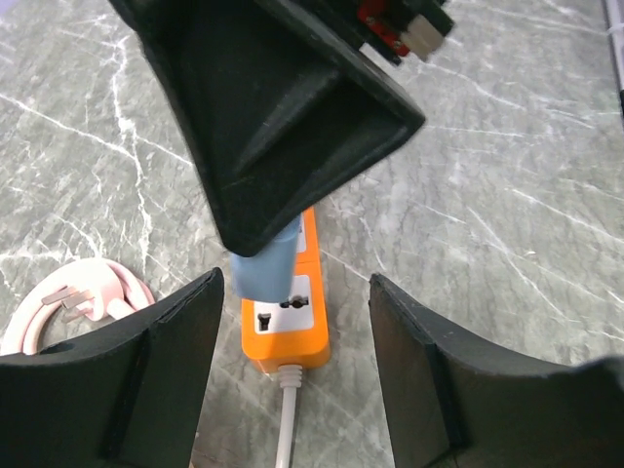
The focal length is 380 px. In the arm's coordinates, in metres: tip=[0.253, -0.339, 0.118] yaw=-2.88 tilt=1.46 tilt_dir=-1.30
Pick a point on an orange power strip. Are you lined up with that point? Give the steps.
Orange power strip: pixel (287, 331)
Where the gripper would land, going straight down: (295, 281)
Offset right in the picture ≈ -0.013 m
Offset up in the picture ≈ 0.006 m, after correcting for the viewing angle (in raw pixels, the point is below the landing spot)
Picture right, in the arm's axes = (cos(yaw), sin(yaw)) = (cos(-2.88), sin(-2.88)) = (-0.966, -0.259)
Picture up, in the arm's axes = (-sin(yaw), cos(yaw)) = (0.259, -0.966)
Move = offset right · picture right + offset up · picture up = -0.013 · (-0.966, -0.259) + 0.006 · (0.259, -0.966) = (0.014, -0.002) m
Goal = tip + move = (0.253, -0.339) + (0.014, -0.002) = (0.267, -0.341) m
Length of the move = √(0.014² + (-0.002)²) = 0.014 m
Lined up (within 0.02 m)? 0.014 < 0.02, so yes
